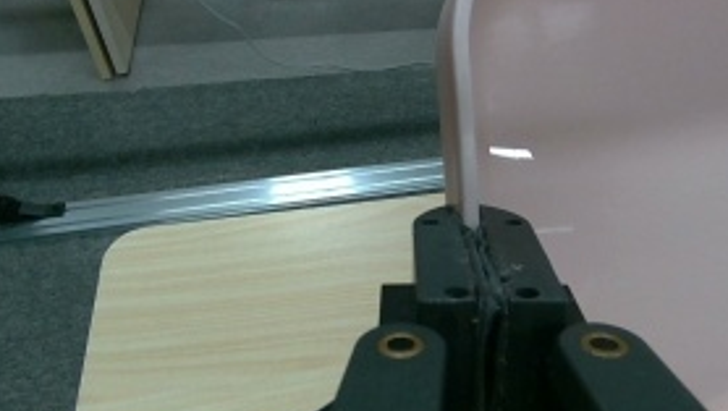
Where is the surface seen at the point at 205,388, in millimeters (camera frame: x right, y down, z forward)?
(-80, 94, 299)

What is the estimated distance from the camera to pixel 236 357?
31.0 centimetres

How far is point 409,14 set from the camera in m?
1.686

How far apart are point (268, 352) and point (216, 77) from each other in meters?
1.270

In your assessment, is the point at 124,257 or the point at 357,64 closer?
the point at 124,257

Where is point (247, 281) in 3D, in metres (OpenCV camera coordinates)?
(-0.067, 0.045, 0.342)

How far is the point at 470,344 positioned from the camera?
0.255 feet

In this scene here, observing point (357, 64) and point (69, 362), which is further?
point (357, 64)

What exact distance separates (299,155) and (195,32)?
585 mm

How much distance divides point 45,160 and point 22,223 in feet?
0.614

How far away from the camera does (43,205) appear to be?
1.151 metres

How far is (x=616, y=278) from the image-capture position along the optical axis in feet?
0.550

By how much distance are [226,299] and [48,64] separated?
1.426m

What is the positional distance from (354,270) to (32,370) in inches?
33.00

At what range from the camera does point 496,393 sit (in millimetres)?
79

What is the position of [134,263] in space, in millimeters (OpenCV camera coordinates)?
(-135, 35, 352)

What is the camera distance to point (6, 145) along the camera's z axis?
130.8cm

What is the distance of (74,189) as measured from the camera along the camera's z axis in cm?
121.7

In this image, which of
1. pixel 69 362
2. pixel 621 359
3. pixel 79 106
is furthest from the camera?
pixel 79 106

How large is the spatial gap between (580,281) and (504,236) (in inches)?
3.31

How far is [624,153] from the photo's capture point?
168 mm

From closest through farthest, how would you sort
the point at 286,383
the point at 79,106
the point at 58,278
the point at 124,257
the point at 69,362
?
the point at 286,383 → the point at 124,257 → the point at 69,362 → the point at 58,278 → the point at 79,106

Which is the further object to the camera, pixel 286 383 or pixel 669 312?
pixel 286 383
